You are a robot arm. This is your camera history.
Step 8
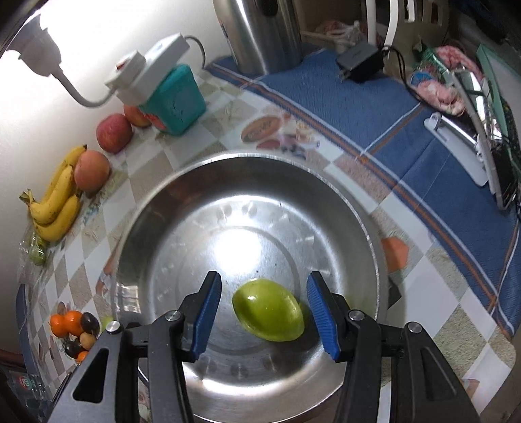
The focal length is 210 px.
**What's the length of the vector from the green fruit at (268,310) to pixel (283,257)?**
about 5.4 cm

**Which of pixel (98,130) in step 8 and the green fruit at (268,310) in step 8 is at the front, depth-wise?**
the green fruit at (268,310) in step 8

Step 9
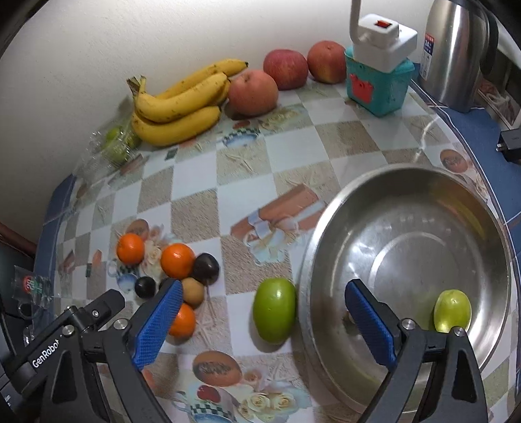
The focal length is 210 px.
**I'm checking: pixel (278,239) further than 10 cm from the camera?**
yes

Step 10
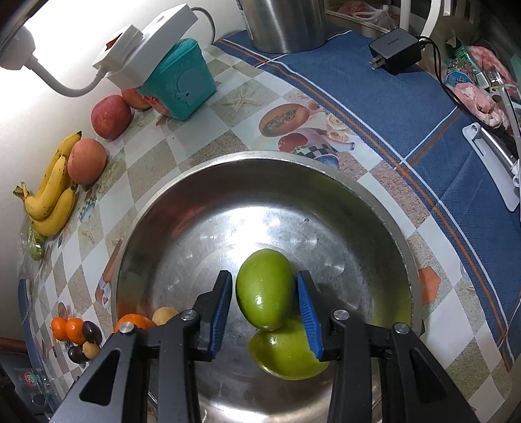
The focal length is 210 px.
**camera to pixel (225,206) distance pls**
about 16.8 cm

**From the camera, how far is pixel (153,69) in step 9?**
about 30.0 cm

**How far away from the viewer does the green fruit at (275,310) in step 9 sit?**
about 14.1 cm

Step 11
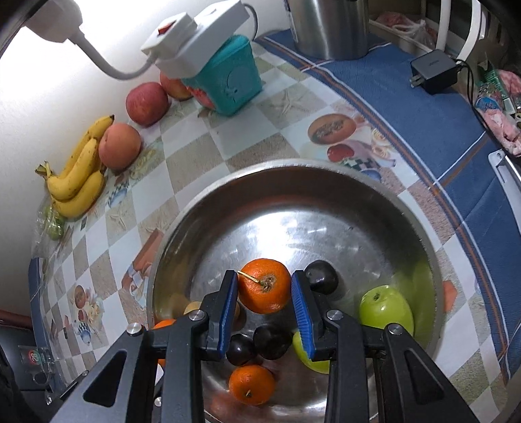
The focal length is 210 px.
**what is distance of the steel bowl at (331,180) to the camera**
about 14.8 cm

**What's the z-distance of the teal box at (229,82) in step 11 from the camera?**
about 19.8 cm

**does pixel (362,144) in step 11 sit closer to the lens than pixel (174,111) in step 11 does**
yes

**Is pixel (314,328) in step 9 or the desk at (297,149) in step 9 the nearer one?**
pixel (314,328) in step 9

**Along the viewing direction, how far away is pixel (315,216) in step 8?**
about 16.7 cm

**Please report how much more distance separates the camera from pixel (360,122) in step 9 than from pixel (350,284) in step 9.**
about 13.3 cm

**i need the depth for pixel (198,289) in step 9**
about 17.9 cm

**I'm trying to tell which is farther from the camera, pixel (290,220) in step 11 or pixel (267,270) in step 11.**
pixel (290,220) in step 11

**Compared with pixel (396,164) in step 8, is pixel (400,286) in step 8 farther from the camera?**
no

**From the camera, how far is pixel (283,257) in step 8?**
about 16.6 cm

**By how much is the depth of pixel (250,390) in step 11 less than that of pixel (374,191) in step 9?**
6.3 cm

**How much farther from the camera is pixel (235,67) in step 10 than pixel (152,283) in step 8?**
7.0 cm

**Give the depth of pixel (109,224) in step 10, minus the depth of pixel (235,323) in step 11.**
4.9 cm

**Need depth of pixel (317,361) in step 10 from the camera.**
about 9.3 cm

